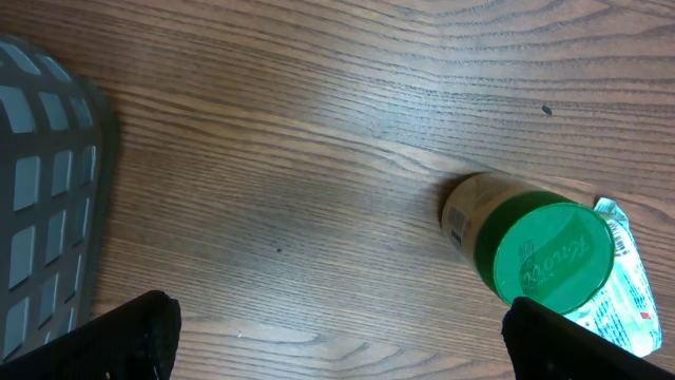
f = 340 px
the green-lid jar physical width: 63 mm
